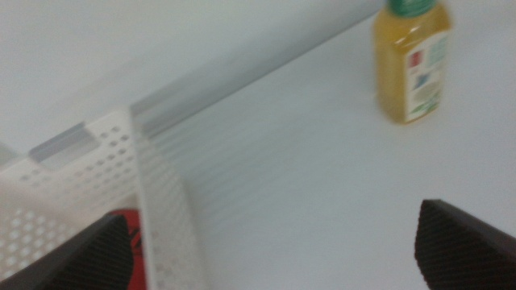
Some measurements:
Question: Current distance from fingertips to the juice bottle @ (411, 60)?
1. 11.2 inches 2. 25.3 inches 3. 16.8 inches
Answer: 1

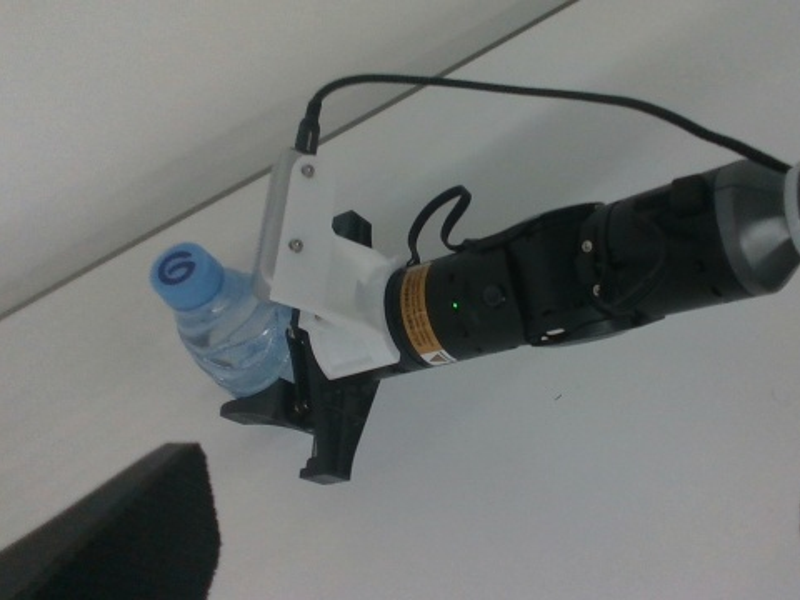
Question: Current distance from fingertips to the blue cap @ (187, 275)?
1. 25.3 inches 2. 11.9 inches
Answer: 2

